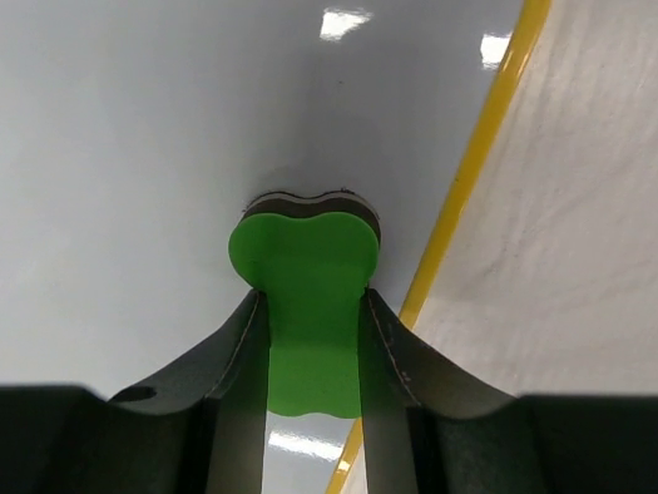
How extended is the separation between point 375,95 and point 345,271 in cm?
4.7

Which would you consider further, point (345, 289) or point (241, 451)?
point (345, 289)

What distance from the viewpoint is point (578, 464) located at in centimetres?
3.1

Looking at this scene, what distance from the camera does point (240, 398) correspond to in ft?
0.272

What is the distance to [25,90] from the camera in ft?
0.459

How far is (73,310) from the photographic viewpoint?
6.98 inches

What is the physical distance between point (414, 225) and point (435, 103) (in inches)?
1.37

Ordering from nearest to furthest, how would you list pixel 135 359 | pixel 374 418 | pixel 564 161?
pixel 374 418, pixel 564 161, pixel 135 359

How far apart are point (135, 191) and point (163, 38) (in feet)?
0.154

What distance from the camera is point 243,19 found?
0.123m

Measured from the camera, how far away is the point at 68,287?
17.2 cm

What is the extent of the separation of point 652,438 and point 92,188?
157 mm

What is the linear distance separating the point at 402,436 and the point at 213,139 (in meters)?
0.100

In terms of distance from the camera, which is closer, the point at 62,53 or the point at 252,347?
the point at 252,347

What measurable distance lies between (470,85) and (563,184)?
3.7 cm

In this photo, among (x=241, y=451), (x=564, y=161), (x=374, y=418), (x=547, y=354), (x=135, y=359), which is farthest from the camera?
(x=135, y=359)

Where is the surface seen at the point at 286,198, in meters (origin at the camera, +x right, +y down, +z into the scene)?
(-0.012, -0.014, 0.140)

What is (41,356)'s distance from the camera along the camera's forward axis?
0.191 metres

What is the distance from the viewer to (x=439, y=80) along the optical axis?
0.124m

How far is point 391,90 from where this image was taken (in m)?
0.126

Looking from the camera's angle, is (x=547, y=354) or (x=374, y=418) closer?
(x=374, y=418)

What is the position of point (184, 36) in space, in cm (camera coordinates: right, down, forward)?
(-3.8, -5.5, 12.7)

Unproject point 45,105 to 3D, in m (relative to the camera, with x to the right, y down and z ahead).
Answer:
(-0.084, -0.042, 0.141)
